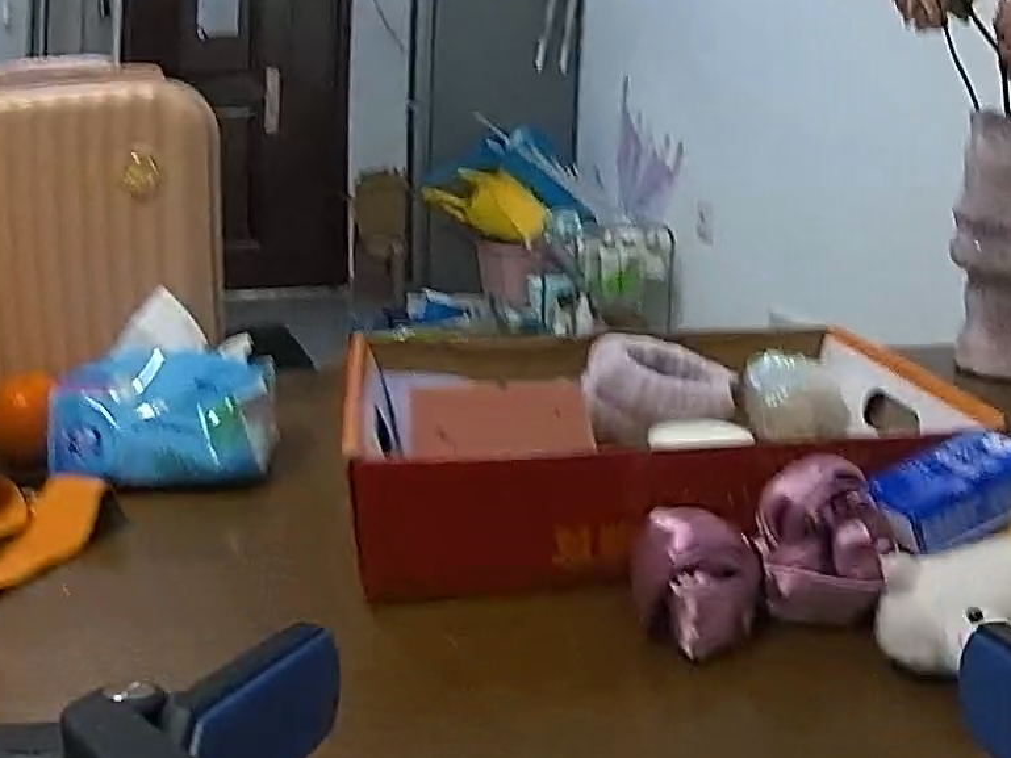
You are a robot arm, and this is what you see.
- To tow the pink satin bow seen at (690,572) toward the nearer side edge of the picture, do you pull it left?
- no
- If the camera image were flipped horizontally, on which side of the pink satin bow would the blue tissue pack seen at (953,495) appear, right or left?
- left
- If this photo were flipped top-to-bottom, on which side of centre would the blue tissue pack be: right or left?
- right
